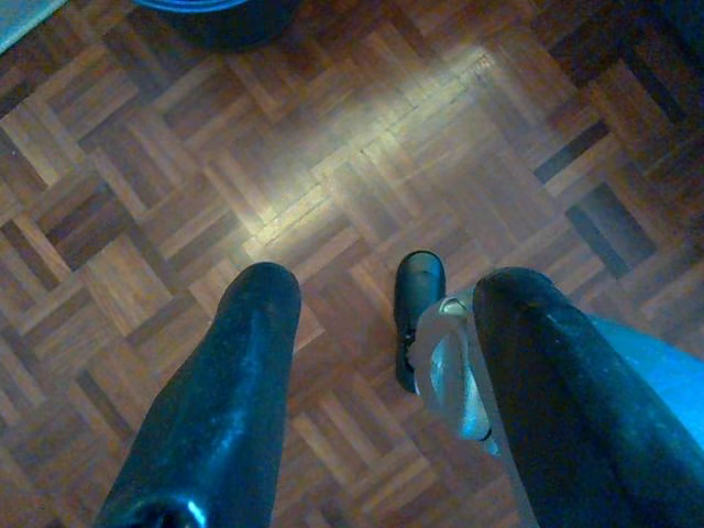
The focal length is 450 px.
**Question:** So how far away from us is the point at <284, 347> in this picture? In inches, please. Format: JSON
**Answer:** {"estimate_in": 3.1}

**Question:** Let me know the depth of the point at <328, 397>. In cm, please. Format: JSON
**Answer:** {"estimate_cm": 65.4}

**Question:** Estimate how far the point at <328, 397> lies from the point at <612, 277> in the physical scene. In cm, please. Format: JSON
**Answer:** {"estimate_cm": 45.5}

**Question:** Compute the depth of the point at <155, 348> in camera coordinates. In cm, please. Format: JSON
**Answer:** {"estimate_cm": 66.8}

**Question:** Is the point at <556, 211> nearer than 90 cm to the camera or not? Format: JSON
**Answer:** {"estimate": true}

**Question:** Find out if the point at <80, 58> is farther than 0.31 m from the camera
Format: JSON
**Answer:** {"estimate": true}

